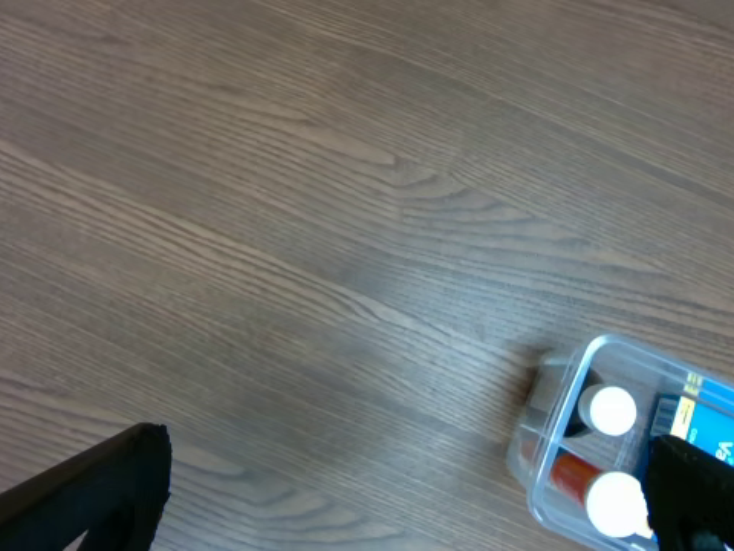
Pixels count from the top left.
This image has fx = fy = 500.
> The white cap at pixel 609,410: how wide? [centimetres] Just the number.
3
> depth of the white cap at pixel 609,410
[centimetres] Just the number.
30
